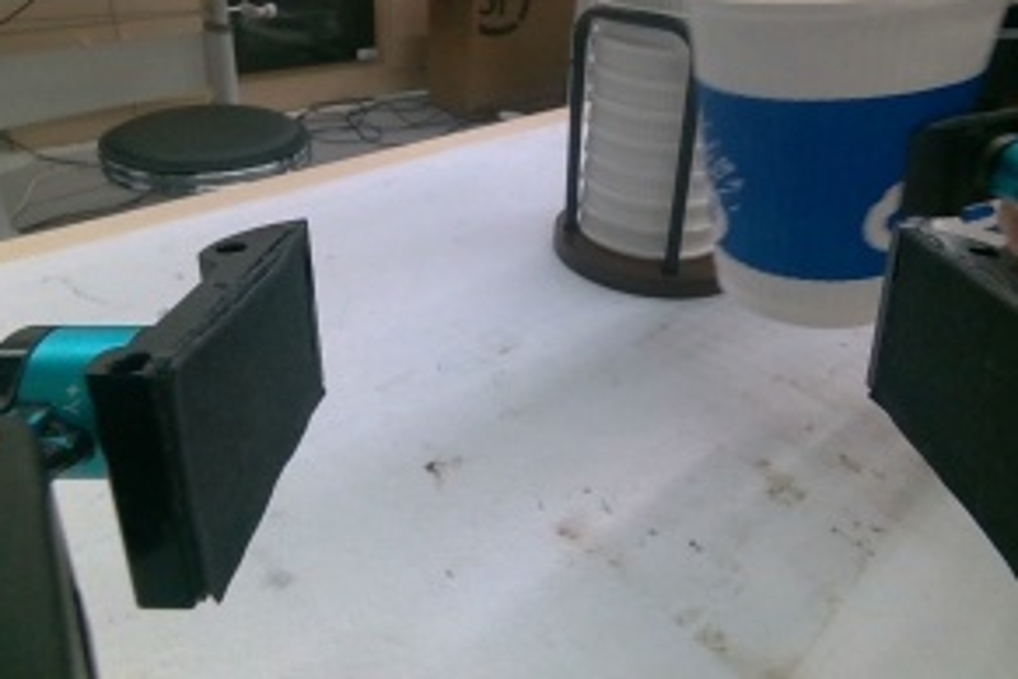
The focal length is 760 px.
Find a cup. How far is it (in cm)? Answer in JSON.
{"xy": [844, 40], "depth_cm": 17.3}
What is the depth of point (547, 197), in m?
0.47
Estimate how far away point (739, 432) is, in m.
0.28
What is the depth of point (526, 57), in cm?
273.9
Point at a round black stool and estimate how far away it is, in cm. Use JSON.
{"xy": [187, 148], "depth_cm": 114.4}
